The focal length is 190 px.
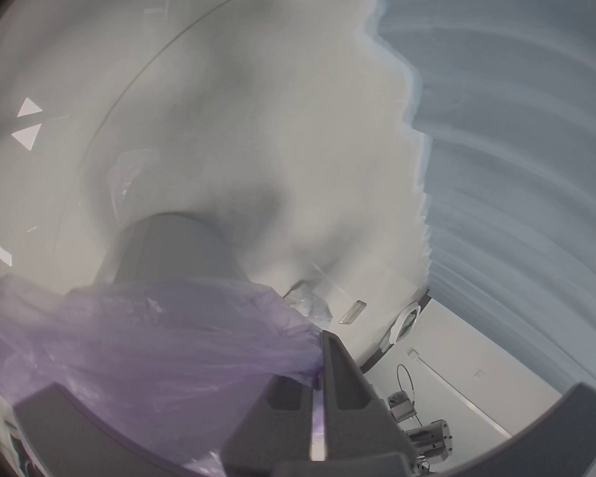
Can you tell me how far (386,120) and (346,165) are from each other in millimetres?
141

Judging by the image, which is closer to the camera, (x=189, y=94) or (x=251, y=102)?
(x=189, y=94)

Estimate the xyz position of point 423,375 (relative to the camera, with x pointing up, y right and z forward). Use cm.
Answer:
(-138.3, 122.5, 140.8)

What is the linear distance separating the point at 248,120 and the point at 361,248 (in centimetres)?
40.9

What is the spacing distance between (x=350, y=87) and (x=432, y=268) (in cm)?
114.1

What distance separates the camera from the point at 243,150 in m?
0.229

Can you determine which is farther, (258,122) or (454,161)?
(454,161)

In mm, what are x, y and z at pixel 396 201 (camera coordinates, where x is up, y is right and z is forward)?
(104, 276, 490)

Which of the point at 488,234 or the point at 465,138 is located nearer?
the point at 465,138

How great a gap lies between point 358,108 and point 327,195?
0.167 m

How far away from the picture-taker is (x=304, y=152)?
0.276 metres

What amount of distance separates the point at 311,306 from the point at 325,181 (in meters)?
0.263

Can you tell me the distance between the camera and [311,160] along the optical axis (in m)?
0.289

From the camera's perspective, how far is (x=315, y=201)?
1.098 feet

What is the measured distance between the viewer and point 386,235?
0.550 metres

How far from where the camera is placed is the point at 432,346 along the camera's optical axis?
146.4cm

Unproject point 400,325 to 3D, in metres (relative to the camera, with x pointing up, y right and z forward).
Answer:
(-0.724, 0.829, 1.346)

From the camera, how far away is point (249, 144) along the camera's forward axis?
22.9 centimetres

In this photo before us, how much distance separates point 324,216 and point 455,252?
70.2 cm

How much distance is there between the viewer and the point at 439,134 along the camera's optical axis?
0.302m

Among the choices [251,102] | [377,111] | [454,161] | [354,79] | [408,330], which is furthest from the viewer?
[408,330]

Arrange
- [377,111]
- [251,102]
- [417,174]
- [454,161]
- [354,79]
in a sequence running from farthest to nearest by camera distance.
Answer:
1. [417,174]
2. [454,161]
3. [377,111]
4. [354,79]
5. [251,102]

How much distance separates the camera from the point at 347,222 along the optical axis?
41.3 centimetres
